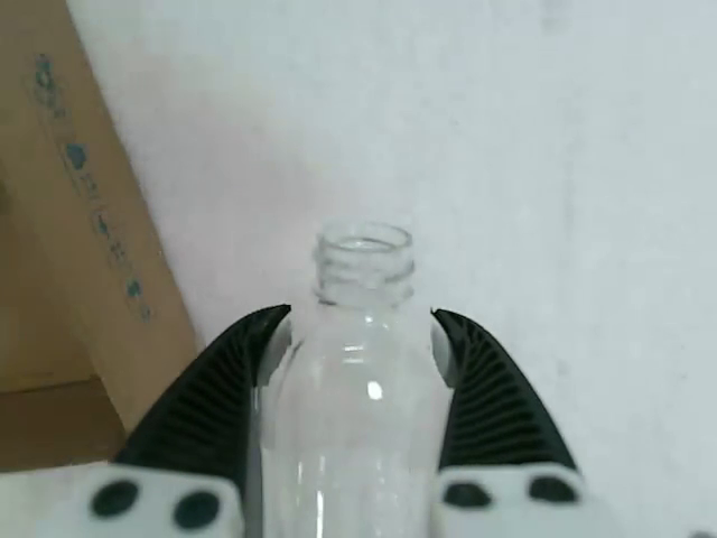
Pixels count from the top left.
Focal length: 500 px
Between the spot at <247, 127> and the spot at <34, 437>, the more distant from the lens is the spot at <34, 437>.
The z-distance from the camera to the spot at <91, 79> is 0.167 meters.
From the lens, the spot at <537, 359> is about 0.196 meters away.
